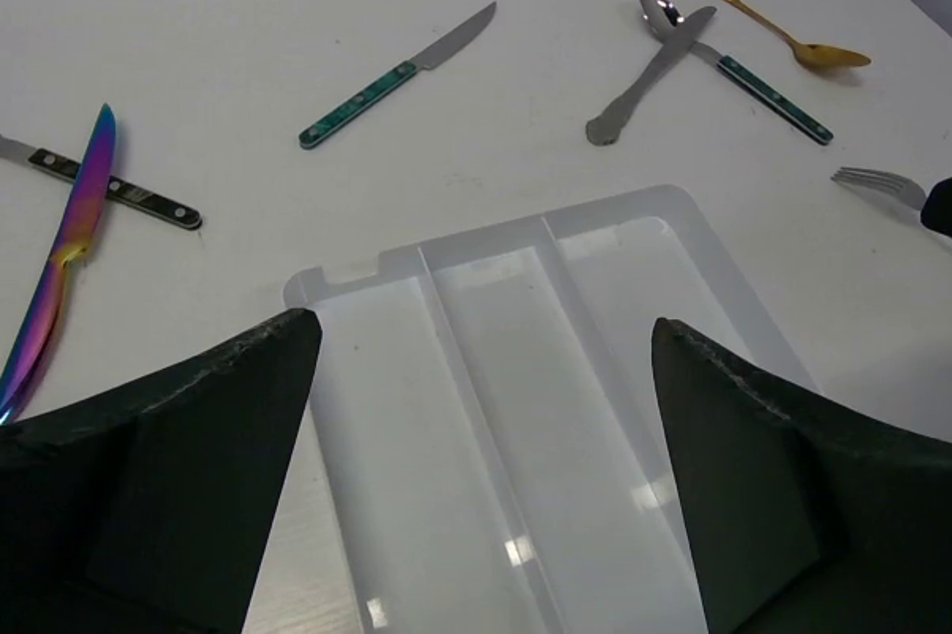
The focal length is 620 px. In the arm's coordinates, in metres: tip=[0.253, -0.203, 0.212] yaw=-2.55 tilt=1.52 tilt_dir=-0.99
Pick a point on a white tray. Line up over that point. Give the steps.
White tray: at (491, 432)
Going straight down, the gripper lands at: (428, 527)
Gap right in the image ≈ 0.028 m
Gap up in the image ≈ 0.046 m
Image right, in the arm's axes = (cos(yaw), sin(yaw)) = (cos(-2.55), sin(-2.55)) = (-0.830, -0.558)
Image up, in the arm's axes = (-sin(yaw), cos(yaw)) = (0.558, -0.830)
Move = gap right × image right + gap up × image up = 0.028 × (-0.830, -0.558) + 0.046 × (0.558, -0.830) = (0.002, -0.054) m
New position = tip + move = (0.253, -0.203) + (0.002, -0.054) = (0.255, -0.257) m
Distance to move = √(0.002² + (-0.054)²) = 0.054 m
Lined up already (within 0.02 m)? 0.054 ≥ 0.02, so no
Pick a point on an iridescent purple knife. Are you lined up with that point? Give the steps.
Iridescent purple knife: at (22, 372)
Going straight down, the gripper lands at: (428, 527)
Gap right in the image ≈ -0.213 m
Gap up in the image ≈ 0.065 m
Image right, in the arm's axes = (cos(yaw), sin(yaw)) = (cos(-2.55), sin(-2.55)) = (-0.830, -0.558)
Image up, in the arm's axes = (-sin(yaw), cos(yaw)) = (0.558, -0.830)
Move = gap right × image right + gap up × image up = -0.213 × (-0.830, -0.558) + 0.065 × (0.558, -0.830) = (0.213, 0.065) m
New position = tip + move = (0.253, -0.203) + (0.213, 0.065) = (0.466, -0.138) m
Distance to move = √(0.213² + 0.065²) = 0.223 m
Lined up (within 0.02 m)? 0.223 ≥ 0.02, so no
